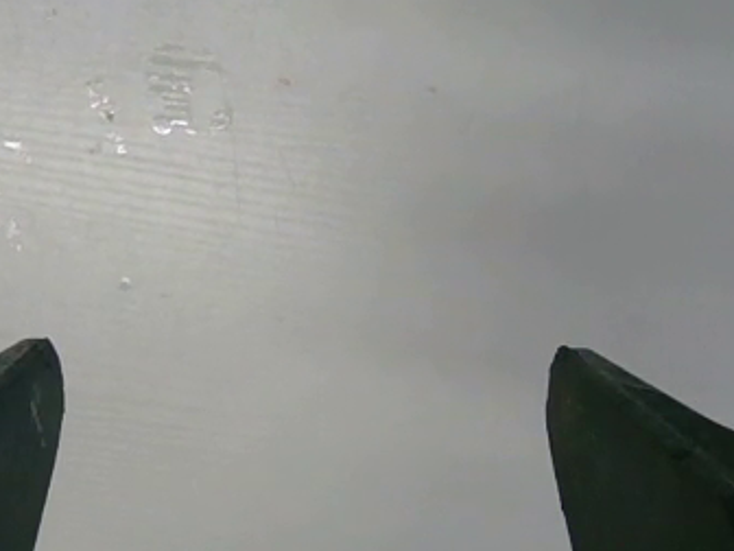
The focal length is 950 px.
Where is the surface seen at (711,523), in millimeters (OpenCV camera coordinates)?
(32, 23, 90)

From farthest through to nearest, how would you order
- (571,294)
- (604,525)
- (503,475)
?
(503,475) > (571,294) > (604,525)

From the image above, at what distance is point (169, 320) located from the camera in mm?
331

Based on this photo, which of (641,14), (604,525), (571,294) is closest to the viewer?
(604,525)

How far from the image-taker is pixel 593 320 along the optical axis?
324mm

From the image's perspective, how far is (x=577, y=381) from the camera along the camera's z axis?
133 mm

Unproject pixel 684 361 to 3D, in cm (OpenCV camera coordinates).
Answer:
(10.8, 2.9, 32.9)

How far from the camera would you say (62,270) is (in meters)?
0.325

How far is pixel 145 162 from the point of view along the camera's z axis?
1.016ft

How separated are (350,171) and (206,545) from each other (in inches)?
6.29

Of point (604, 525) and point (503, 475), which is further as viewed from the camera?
point (503, 475)

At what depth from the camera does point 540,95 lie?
0.297m

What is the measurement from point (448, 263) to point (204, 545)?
0.149 meters

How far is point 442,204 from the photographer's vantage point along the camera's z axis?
1.021 ft

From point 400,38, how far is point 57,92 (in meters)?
0.112

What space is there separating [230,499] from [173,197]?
119 mm

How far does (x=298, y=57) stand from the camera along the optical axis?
0.295 m

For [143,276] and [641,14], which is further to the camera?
[143,276]

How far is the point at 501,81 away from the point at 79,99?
135 millimetres

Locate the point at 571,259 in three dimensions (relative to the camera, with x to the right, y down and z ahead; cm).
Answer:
(6.7, -0.6, 31.6)

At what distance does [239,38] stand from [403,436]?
0.495ft

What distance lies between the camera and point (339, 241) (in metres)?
0.317

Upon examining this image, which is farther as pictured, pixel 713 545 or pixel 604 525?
pixel 604 525
